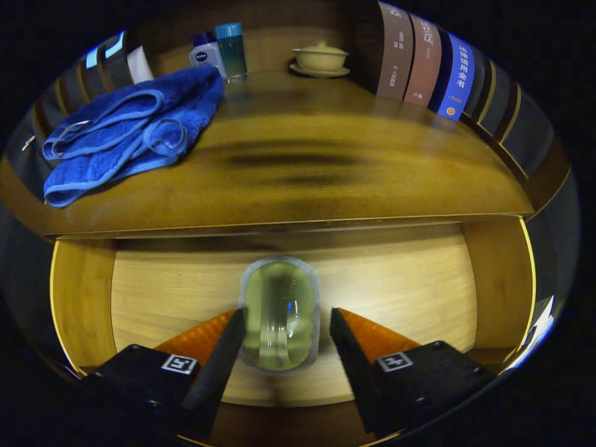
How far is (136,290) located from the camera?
175 millimetres

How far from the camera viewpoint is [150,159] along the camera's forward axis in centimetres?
10.6

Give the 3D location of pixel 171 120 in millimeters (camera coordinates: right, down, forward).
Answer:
(-79, -77, 95)

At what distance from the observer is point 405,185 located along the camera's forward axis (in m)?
0.103

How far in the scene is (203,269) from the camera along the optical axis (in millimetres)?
193

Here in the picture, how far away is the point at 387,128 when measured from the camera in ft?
0.441

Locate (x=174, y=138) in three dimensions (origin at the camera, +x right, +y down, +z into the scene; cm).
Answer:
(-7.6, -6.3, 9.9)

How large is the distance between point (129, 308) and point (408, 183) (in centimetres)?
31.1

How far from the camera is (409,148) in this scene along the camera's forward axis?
122mm

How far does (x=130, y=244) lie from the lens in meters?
0.202

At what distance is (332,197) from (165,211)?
0.089 meters

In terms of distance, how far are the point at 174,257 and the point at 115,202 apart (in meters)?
0.120

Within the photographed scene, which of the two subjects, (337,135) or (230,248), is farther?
(230,248)

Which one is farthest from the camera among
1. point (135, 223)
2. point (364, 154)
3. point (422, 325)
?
point (422, 325)

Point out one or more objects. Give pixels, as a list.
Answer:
- white bottle (205, 54)
- drawer (84, 298)
- teal-capped bottle (231, 49)
- saucer (320, 73)

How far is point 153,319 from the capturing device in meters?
0.159

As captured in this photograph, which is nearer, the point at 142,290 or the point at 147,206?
the point at 147,206

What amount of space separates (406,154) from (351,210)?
0.240ft
